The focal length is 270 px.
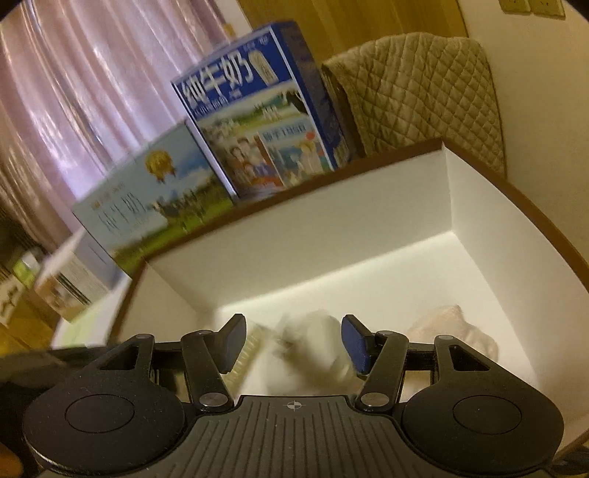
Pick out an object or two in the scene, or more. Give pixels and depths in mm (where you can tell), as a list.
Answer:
- pale pink cloth (452,327): 149 mm
- white plug adapter (316,338)
- box (368,220): 266 mm

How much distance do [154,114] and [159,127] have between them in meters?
0.080

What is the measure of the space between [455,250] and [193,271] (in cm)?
29.2

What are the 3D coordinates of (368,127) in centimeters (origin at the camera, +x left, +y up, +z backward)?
(-14.4, 24.9, -48.3)

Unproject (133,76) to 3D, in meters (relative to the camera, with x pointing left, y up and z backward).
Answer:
(0.789, 0.875, -0.964)

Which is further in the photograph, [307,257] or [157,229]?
[157,229]

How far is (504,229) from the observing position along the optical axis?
16.2cm

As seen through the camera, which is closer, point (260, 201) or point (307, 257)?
point (260, 201)

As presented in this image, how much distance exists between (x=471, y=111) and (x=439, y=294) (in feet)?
1.687

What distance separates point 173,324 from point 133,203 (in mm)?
265

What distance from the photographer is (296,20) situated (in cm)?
38.2

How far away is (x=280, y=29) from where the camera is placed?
0.286m

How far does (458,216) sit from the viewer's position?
24.6cm

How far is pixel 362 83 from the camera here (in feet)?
1.409

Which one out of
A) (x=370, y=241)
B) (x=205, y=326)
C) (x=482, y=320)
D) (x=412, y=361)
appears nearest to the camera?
(x=412, y=361)

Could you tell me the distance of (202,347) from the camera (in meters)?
0.085

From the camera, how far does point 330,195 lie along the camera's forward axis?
0.246 meters

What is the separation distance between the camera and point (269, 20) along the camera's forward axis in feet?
1.230
